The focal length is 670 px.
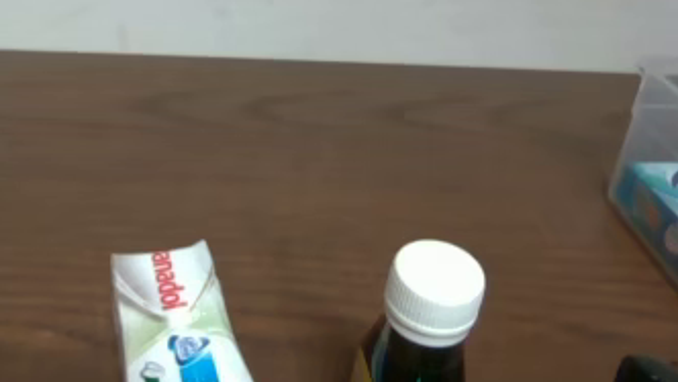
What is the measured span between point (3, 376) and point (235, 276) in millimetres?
126

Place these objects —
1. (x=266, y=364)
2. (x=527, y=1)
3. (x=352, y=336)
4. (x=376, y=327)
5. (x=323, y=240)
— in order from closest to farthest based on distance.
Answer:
(x=376, y=327)
(x=266, y=364)
(x=352, y=336)
(x=323, y=240)
(x=527, y=1)

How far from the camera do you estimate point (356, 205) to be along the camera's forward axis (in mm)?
436

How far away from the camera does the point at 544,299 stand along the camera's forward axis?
0.383 meters

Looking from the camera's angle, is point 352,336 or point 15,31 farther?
point 15,31

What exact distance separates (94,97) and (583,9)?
1.469ft

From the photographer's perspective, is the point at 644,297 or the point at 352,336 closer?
the point at 352,336

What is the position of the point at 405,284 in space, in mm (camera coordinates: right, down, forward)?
(20, 28, 207)

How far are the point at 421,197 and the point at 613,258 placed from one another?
0.122m

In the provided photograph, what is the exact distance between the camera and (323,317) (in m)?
0.349

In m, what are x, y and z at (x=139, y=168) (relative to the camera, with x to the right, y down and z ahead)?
(-0.135, -0.015, 0.439)

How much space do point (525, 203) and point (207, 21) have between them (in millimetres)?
314

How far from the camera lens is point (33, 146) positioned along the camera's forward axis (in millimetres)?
447

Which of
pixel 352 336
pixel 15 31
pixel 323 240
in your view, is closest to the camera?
pixel 352 336

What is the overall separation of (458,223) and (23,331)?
0.263 meters

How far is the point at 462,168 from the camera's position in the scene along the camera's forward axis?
491mm

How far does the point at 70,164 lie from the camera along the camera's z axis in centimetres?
43.4

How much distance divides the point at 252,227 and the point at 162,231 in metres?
0.054

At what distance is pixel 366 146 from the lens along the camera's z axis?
0.503 m

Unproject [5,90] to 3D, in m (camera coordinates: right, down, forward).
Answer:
(-0.269, -0.080, 0.507)

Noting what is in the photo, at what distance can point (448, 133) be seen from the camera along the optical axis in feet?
1.752

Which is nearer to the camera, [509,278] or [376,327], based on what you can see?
[376,327]

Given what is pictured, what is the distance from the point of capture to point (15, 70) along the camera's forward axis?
540mm
